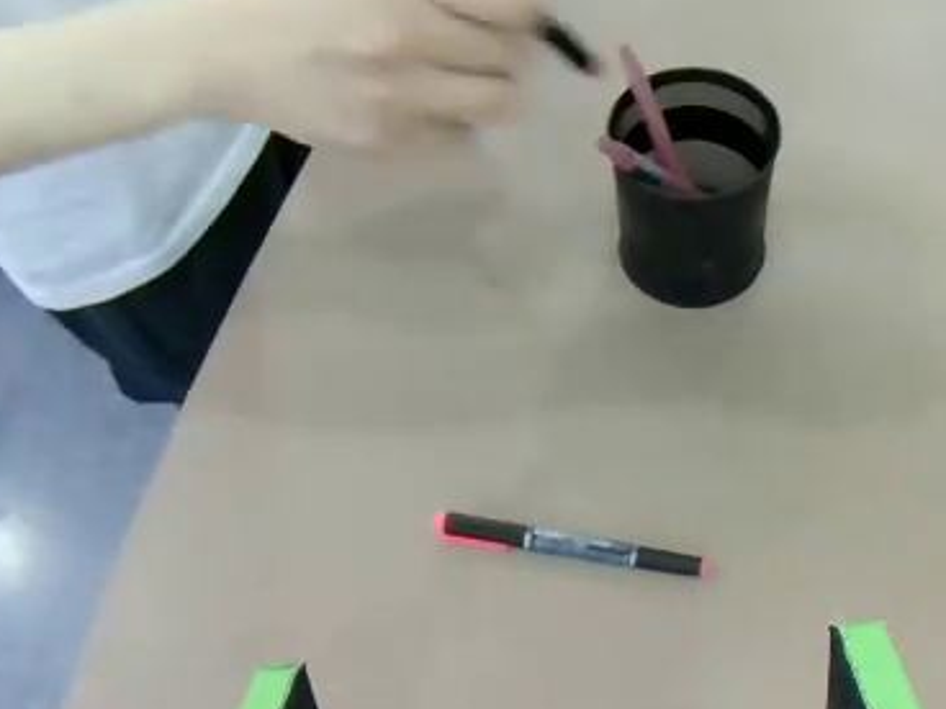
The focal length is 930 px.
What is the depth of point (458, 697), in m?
0.432
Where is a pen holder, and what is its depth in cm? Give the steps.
Location: (692, 247)
Endpoints: (678, 306), (709, 69)
Size in pixels = √((709 − 678)² + (306 − 69)²) = 239 px
Physical size ≈ 12.6 cm
Distance = focal length × physical size ÷ size in pixels = 930 × 12.6 ÷ 239 = 49.0 cm
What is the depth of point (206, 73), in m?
0.327
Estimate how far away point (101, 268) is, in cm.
66.5
